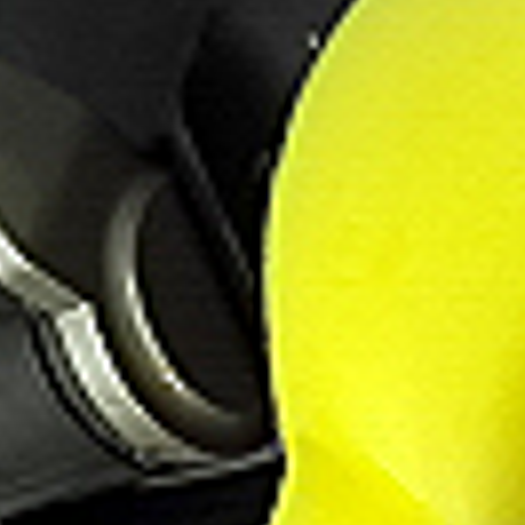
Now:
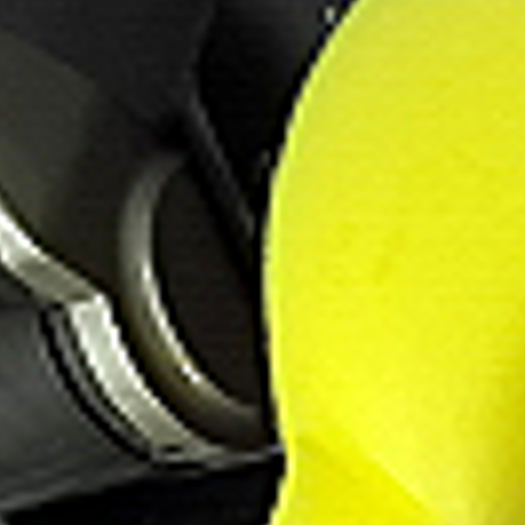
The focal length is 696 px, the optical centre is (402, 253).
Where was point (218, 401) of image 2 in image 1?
[202, 409]
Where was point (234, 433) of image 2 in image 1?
[218, 441]
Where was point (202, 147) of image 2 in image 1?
[187, 166]
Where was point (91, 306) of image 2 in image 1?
[75, 313]
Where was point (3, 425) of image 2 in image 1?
out of view
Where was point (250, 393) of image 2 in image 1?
[234, 401]
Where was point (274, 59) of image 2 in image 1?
[258, 89]
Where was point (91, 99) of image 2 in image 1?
[81, 123]
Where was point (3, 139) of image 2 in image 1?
out of view
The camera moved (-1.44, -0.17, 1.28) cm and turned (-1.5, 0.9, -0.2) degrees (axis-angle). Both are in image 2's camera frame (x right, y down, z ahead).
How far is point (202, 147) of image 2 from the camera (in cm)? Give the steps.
Match in image 1: (187, 166)
Lens distortion: small
With the camera's turn undone = (187, 166) rotated by (1.5, -0.9, 0.2) degrees = (174, 146)
Parallax in x = 174 - 202 = -28 px
Pixels from centre = 174 - 402 = -228 px
Depth = (focal length * move right - pixels from centre * move ahead) / parallax = (696 * (-1.44) - (-228) * 1.28) / (-28) = (-1002.24 - (-291.84)) / (-28) = -710.4 / (-28) = 25.4 cm
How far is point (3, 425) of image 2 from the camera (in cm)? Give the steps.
Match in image 1: out of view, so can't triangulate
Estimated depth ≈ 24.0 cm
